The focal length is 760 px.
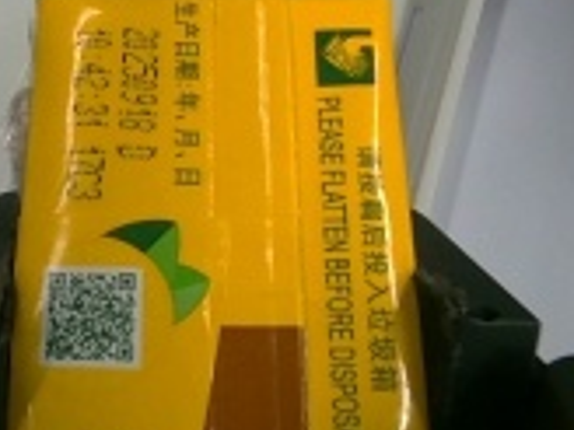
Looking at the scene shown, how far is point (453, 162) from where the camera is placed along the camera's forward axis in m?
0.292

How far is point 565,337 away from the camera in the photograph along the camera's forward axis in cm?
28.0

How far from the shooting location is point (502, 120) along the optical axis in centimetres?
29.9

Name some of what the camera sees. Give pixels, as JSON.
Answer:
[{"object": "carton", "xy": [218, 309]}]

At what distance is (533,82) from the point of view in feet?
1.002

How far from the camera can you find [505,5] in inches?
12.33

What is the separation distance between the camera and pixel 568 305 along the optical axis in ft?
0.930
